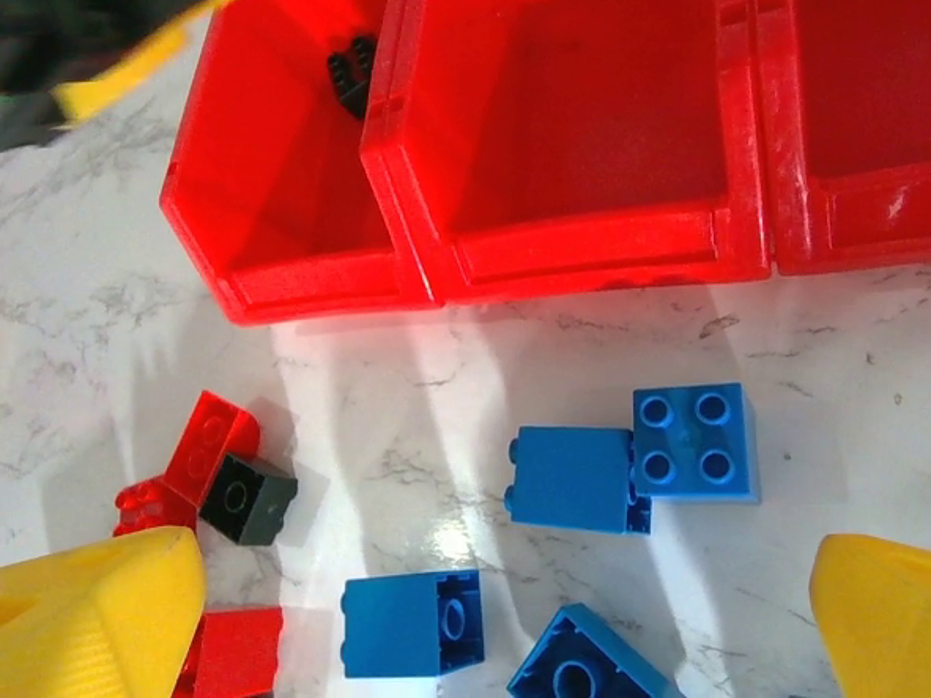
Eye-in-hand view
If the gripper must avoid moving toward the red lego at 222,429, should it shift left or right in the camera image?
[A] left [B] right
B

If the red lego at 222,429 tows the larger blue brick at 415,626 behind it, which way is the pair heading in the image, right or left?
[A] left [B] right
A

